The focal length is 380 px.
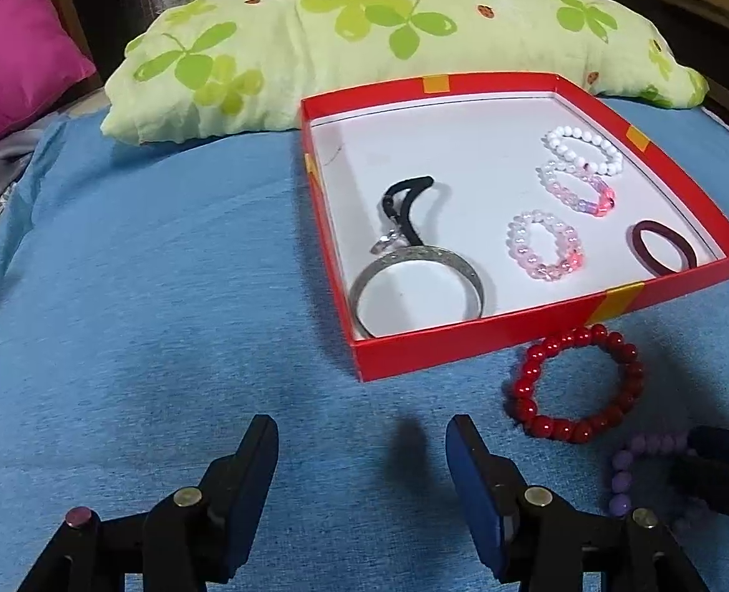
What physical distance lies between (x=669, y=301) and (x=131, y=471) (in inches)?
11.67

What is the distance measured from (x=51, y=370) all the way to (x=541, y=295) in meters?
0.300

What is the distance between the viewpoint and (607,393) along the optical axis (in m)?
0.143

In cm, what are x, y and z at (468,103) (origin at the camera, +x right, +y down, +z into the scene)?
(9.7, -18.2, 31.7)

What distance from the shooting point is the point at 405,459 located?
0.455ft

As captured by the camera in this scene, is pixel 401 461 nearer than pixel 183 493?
No

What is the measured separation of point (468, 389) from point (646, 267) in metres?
0.139

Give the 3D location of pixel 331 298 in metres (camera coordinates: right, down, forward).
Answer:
(-0.017, 0.001, 0.195)

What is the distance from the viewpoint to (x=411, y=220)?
0.221 m

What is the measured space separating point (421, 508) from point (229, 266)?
171 mm

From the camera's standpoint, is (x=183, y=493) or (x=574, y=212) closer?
(x=183, y=493)

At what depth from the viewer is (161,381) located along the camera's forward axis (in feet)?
0.568

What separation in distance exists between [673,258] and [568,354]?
0.382ft

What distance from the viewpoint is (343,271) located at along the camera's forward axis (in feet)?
0.660

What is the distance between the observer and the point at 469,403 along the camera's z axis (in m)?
0.151

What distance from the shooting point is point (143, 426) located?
157 mm

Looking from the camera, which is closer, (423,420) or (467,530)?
(467,530)

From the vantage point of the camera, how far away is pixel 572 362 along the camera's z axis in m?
0.155

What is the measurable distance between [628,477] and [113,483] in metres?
0.231

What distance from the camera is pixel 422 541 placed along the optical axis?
0.117m

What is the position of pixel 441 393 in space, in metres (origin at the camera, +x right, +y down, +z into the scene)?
(0.033, 0.041, 0.156)

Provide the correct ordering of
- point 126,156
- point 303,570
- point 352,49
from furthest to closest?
point 126,156 > point 352,49 > point 303,570

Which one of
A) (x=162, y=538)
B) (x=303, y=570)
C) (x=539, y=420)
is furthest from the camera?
(x=539, y=420)
